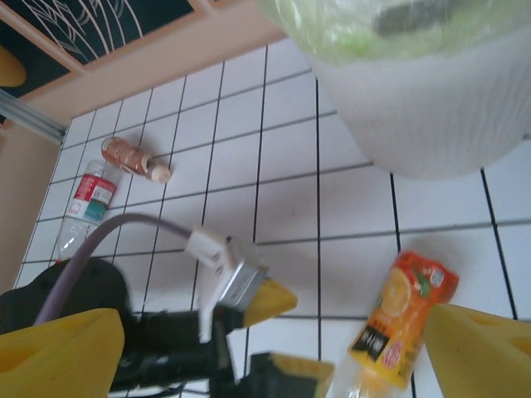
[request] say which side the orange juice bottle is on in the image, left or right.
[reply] right
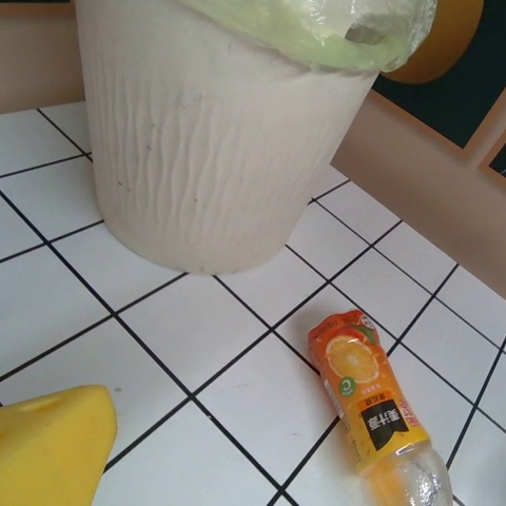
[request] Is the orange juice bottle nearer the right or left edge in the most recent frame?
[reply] right
